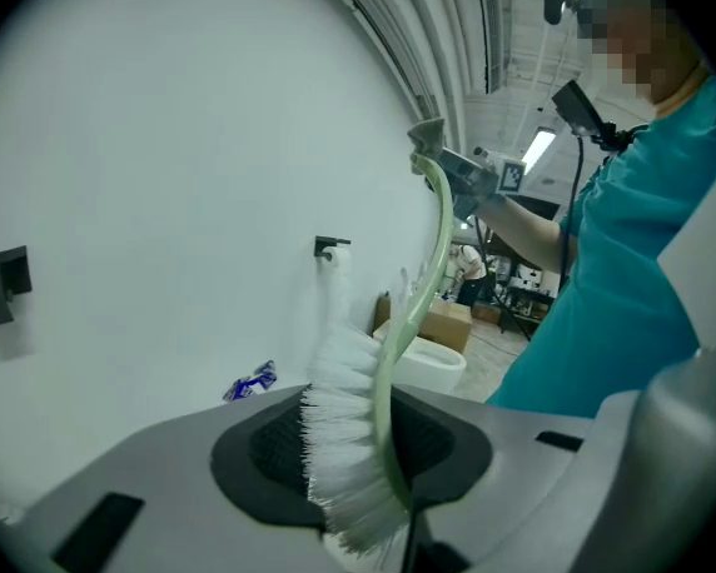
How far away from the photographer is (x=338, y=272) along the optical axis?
88.8 centimetres

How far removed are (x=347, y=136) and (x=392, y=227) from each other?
2.976 feet

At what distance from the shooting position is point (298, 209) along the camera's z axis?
0.741 m

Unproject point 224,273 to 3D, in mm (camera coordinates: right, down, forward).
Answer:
(-426, -45, 527)

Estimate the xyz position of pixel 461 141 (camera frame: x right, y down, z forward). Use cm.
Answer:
(129.8, -180.0, 189.1)

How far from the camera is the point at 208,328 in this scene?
50.1 cm

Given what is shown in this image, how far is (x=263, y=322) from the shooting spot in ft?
2.290

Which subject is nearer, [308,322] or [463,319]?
[308,322]

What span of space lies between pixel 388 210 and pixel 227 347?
1472 mm

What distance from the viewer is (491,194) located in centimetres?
27.6

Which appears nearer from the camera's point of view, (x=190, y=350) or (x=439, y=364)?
(x=190, y=350)

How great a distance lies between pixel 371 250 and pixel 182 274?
1175 mm

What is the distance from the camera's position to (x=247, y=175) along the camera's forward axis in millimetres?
516

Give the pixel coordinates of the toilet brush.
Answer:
[347, 449]

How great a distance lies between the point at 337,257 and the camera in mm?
844

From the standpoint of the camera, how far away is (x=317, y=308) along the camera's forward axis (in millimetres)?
983

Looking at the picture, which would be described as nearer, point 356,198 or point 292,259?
point 292,259

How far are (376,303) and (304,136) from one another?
1.355 meters
